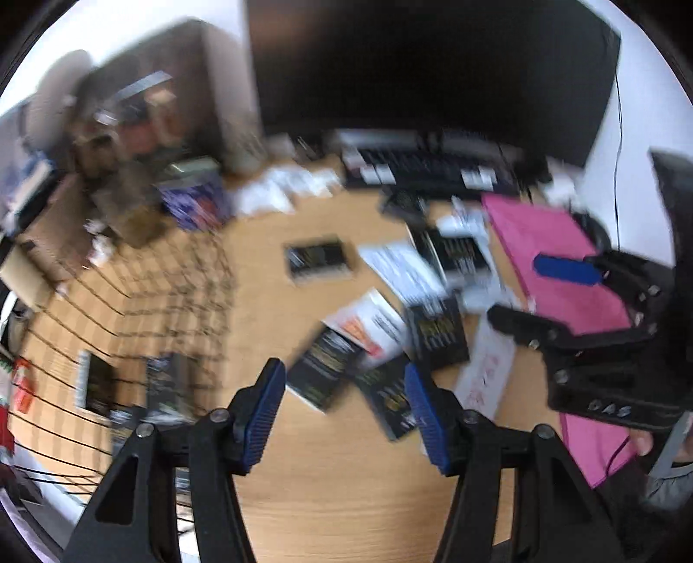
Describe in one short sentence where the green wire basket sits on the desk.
The wire basket is dark rather than green, and it sits on the left side of the desk.
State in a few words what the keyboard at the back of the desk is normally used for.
Typing on a computer
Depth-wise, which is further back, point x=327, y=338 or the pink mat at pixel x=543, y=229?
the pink mat at pixel x=543, y=229
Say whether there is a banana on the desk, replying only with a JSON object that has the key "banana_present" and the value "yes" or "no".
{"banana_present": "no"}
